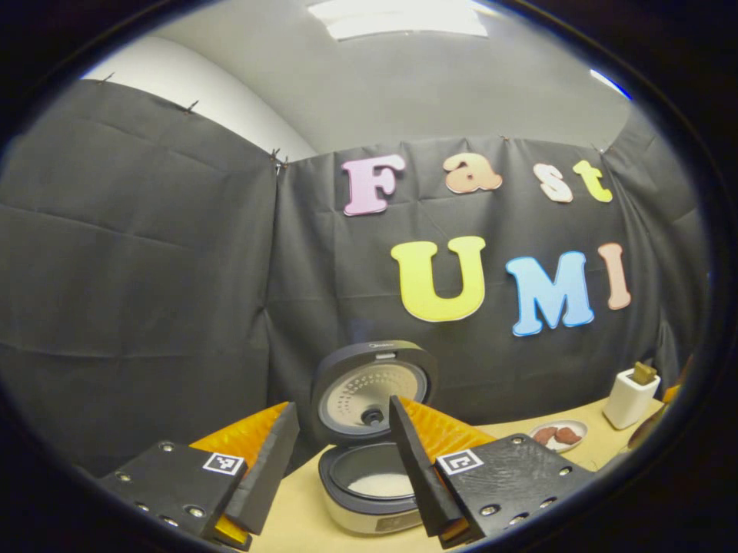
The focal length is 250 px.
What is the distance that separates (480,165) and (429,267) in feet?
2.013

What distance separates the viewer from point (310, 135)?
2.391 m

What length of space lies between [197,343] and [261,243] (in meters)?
0.563

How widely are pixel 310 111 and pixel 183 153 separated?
2030mm

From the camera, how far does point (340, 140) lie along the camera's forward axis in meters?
2.479

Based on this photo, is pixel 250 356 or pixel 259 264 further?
pixel 259 264

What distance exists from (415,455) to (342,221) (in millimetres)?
1007

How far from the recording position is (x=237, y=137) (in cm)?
87.9

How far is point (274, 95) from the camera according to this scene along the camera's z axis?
5.500ft

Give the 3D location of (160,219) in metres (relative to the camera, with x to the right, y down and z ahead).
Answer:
(-0.647, -0.209, 0.543)

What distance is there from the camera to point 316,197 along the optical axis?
1.072m

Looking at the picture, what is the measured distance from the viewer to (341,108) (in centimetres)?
197.9

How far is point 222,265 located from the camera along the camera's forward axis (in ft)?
2.574

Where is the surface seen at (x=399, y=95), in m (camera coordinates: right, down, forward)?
(0.361, -1.986, 1.754)

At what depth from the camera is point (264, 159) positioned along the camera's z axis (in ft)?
3.487

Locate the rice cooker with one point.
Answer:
(375,499)

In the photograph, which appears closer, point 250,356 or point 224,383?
point 224,383
